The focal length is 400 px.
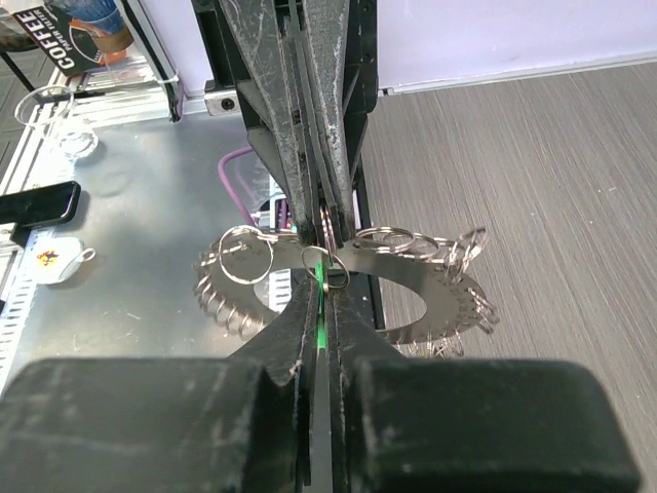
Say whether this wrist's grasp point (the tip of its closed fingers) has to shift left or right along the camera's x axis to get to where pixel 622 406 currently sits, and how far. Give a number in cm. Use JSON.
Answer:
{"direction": "right", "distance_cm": 2.6}

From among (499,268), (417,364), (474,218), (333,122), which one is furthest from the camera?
(474,218)

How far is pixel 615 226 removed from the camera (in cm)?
51.8

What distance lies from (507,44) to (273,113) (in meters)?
0.729

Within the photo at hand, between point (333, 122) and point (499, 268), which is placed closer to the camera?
point (333, 122)

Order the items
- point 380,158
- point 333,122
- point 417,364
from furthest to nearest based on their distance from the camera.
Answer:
1. point 380,158
2. point 333,122
3. point 417,364

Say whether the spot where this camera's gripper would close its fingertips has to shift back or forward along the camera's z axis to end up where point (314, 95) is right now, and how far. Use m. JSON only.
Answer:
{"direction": "back", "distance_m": 0.027}

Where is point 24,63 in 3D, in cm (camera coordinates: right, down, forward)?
(-157.2, -93.9, 204.6)

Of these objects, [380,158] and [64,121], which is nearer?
[380,158]

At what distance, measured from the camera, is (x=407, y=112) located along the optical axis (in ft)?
2.156

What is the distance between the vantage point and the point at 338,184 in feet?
0.401

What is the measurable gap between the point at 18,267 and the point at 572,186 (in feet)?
2.597

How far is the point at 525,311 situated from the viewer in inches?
18.51

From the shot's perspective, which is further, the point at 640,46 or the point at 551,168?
the point at 640,46

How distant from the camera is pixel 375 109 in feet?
2.187

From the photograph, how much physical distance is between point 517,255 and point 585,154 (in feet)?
0.695

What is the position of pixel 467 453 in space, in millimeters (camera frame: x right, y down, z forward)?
(10, 16, 30)

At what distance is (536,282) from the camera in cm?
48.7

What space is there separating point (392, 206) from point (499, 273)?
16.5cm

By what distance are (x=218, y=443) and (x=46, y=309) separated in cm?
61.7

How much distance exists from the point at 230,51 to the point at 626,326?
50.6cm

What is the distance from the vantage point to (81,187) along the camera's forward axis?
637mm

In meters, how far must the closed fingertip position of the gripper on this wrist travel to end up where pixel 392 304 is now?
0.355

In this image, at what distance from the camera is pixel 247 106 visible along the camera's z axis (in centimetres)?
16.9

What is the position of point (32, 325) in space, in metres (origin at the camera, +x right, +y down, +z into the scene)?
(-0.390, 0.103, 0.520)

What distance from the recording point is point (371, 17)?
0.511ft

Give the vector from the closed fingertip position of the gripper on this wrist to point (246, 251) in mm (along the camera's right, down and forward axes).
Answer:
(-29, -16, 6)
